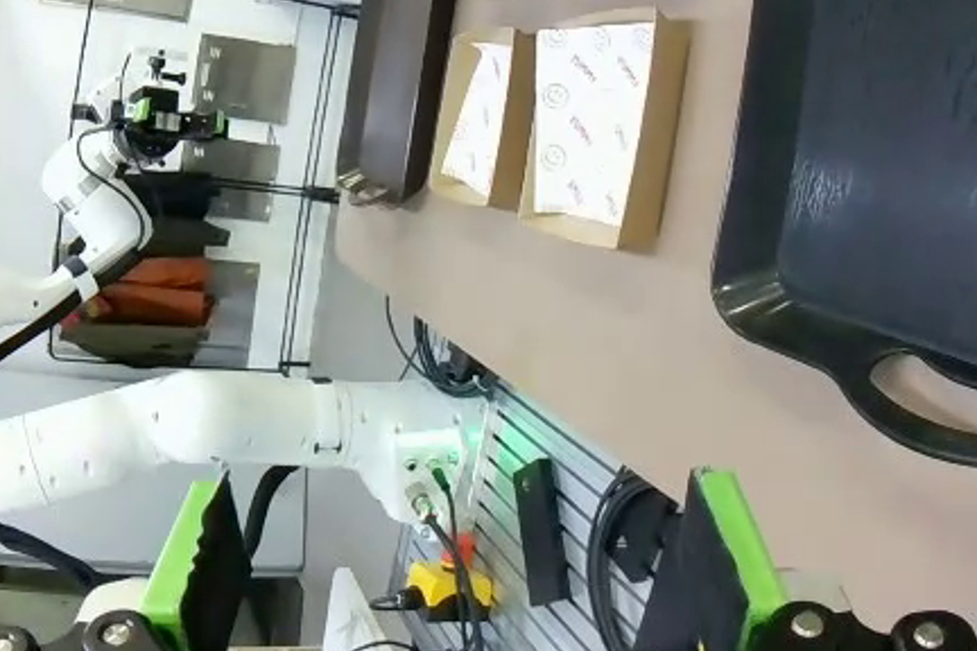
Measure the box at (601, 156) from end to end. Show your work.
Real span ≈ 15.1 cm
Endpoints: (593, 244), (615, 12)
Span in the image = √((615 − 593)² + (244 − 12)²) = 233 px
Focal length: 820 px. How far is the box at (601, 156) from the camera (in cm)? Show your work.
Depth = focal length × real span / span in the image = 820 × 15.1 / 233 = 53.1 cm
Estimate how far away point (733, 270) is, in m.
0.386
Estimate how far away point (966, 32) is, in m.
0.281
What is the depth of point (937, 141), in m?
0.296
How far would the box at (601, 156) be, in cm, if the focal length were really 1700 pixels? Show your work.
Depth = focal length × real span / span in the image = 1700 × 15.1 / 233 = 110.2 cm
